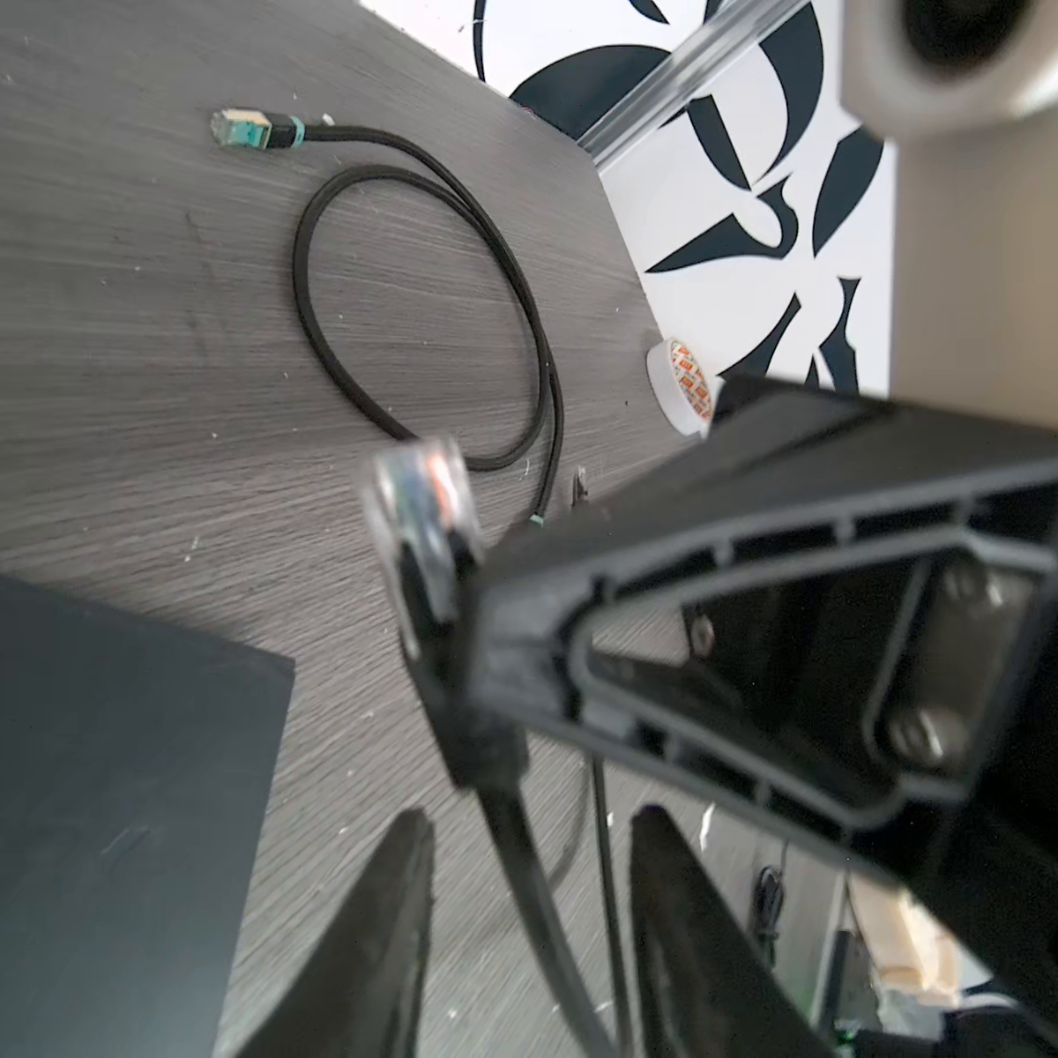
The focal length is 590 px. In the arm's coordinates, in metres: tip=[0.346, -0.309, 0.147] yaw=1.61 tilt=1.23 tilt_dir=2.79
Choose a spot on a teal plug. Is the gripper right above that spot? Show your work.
Teal plug: pixel (246, 129)
Spot straight below the gripper: (223, 884)
Gap right in the image ≈ -0.063 m (as if seen from straight overhead; perspective puts the point's pixel right of the landing spot)
Gap up in the image ≈ 0.273 m
Image right, in the arm's axes = (cos(yaw), sin(yaw)) = (cos(1.61), sin(1.61)) = (-0.039, 0.999)
Image up, in the arm's axes = (-sin(yaw), cos(yaw)) = (-0.999, -0.039)
Move = gap right × image right + gap up × image up = -0.063 × (-0.039, 0.999) + 0.273 × (-0.999, -0.039) = (-0.270, -0.074) m
New position = tip + move = (0.346, -0.309) + (-0.270, -0.074) = (0.076, -0.383) m
Distance to move = √((-0.270)² + (-0.074)²) = 0.280 m
Lined up (within 0.02 m)? 0.280 ≥ 0.02, so no
